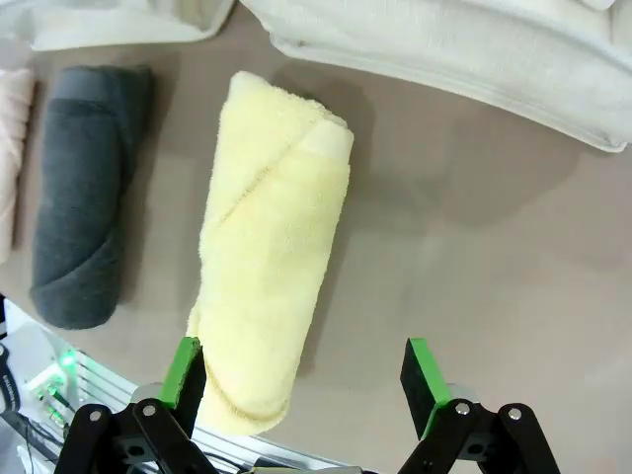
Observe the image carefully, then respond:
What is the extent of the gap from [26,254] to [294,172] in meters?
0.378

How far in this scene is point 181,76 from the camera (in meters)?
0.246

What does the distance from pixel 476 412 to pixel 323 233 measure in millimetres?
134

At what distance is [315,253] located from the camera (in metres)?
0.205

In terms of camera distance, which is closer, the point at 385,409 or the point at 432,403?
the point at 432,403

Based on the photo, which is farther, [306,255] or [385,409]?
[385,409]

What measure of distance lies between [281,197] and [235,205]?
0.026 meters

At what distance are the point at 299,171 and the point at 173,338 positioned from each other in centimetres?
20.8

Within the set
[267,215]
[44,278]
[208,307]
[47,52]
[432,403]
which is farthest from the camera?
[47,52]

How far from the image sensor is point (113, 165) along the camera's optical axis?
224mm

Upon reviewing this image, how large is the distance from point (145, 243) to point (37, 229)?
9.8 cm

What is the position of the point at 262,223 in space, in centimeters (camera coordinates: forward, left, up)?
(18.4, 2.8, 1.1)

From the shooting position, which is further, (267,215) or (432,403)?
(267,215)

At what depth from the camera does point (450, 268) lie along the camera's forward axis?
23.4 centimetres

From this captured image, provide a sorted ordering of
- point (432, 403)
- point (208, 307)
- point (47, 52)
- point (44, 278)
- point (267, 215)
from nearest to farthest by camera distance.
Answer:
point (432, 403), point (267, 215), point (208, 307), point (44, 278), point (47, 52)

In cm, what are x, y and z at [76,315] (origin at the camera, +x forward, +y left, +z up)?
(24.0, 19.5, -5.8)

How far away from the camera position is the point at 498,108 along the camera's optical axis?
8.04 inches

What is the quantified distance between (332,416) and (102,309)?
0.212 meters

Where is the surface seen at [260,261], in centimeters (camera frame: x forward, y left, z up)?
(18.9, 3.0, -0.9)

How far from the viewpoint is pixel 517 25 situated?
0.375 ft

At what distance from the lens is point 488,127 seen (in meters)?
0.209

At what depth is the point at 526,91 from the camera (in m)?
0.190

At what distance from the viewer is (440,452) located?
74 millimetres
